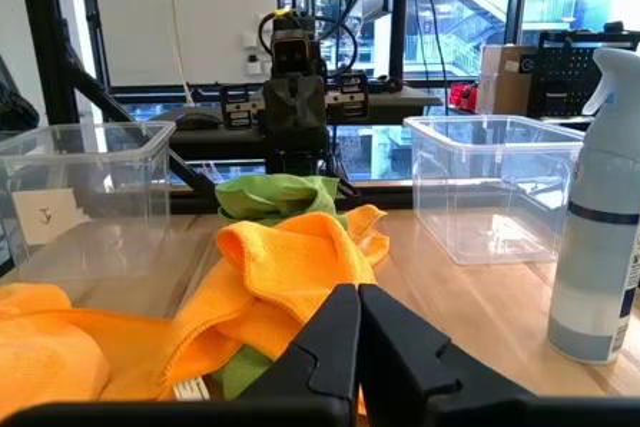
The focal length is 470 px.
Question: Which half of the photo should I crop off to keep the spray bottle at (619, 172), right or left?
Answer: left

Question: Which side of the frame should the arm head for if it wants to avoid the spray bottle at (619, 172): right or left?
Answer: left

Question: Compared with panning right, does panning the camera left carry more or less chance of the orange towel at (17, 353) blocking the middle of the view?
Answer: more

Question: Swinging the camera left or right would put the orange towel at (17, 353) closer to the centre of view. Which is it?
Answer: left

